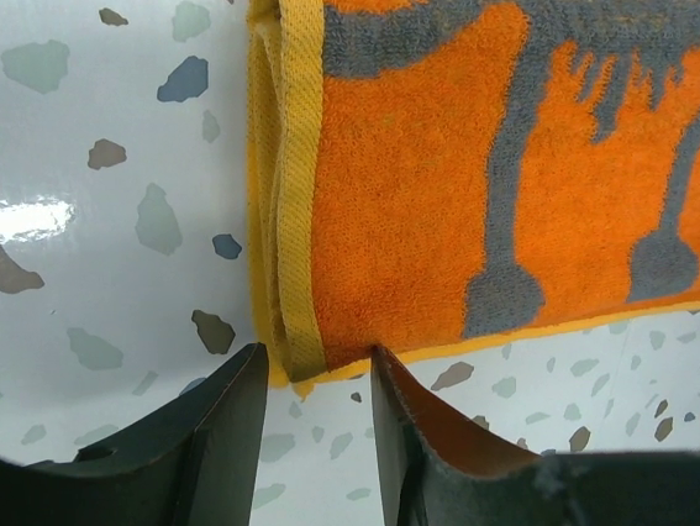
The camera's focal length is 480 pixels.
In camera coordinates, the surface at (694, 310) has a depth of 25.4 cm.
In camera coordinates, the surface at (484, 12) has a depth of 12.9 cm.
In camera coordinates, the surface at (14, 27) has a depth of 11.3 cm.
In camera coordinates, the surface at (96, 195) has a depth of 13.3 cm.
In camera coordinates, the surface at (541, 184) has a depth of 16.5 cm.
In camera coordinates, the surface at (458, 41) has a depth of 12.9 cm.
